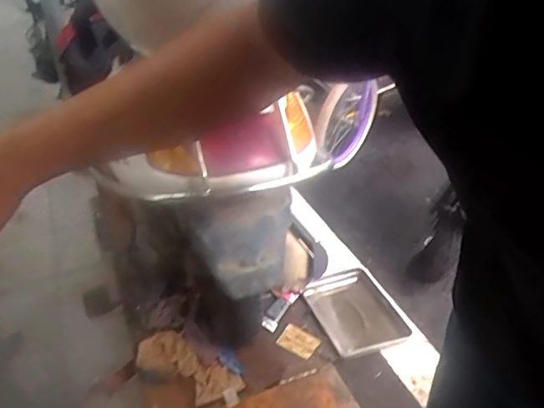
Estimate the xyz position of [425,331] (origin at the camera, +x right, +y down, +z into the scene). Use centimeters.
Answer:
(48.3, 40.0, 160.1)

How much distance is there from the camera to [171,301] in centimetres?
142.2

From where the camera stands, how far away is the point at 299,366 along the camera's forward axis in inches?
50.51

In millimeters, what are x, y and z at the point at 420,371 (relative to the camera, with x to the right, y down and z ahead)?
(424, 478, 1454)

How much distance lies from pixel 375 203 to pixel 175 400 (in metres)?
1.291

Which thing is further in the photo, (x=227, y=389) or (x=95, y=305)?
(x=95, y=305)

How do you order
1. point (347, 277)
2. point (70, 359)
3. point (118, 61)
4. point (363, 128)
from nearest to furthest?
point (118, 61) → point (70, 359) → point (347, 277) → point (363, 128)

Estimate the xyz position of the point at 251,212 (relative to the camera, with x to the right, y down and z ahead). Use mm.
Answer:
(-42, 18, 1017)

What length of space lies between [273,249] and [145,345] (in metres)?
0.495

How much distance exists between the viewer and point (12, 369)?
1376 mm

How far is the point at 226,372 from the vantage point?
4.171 ft

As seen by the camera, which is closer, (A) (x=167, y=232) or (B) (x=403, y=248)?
(A) (x=167, y=232)

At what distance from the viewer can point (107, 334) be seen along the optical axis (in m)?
1.512

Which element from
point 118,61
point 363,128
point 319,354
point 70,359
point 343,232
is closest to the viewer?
point 118,61

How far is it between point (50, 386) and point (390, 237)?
1.277 meters

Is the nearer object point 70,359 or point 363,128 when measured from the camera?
point 70,359

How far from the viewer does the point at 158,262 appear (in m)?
1.262

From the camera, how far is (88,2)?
1.316 m

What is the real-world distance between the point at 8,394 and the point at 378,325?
106.6 cm

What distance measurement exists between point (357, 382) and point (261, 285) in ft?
1.981

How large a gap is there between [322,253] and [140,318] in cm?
55.9

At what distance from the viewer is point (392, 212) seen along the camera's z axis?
2106mm

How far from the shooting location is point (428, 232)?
1940mm
